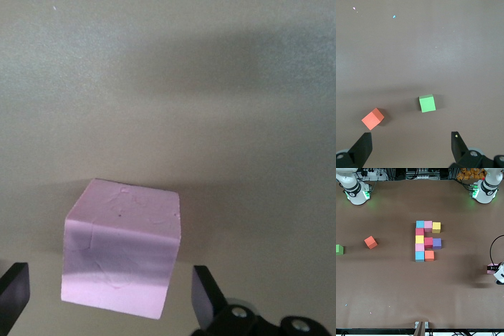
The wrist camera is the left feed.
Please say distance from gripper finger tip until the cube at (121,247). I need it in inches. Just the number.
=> 1
